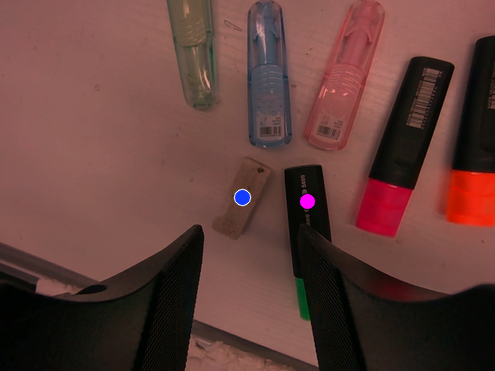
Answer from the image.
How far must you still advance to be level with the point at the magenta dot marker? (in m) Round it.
0.04m
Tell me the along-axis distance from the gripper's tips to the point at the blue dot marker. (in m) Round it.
0.04m
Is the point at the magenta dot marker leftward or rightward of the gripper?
Right
